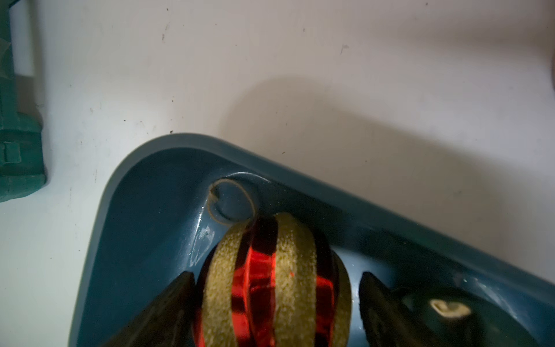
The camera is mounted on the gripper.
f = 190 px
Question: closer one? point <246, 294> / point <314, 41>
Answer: point <246, 294>

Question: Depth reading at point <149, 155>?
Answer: 3 in

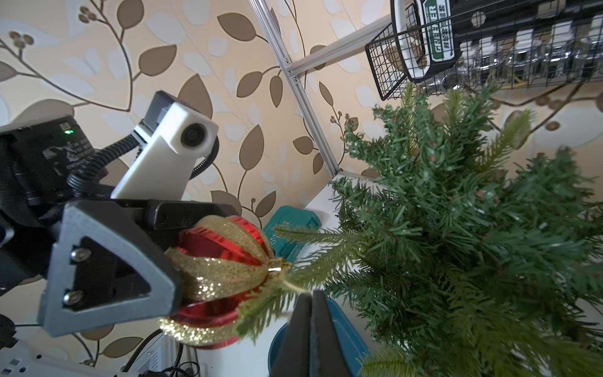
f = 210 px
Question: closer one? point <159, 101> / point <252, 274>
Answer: point <252, 274>

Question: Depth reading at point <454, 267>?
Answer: 7 in

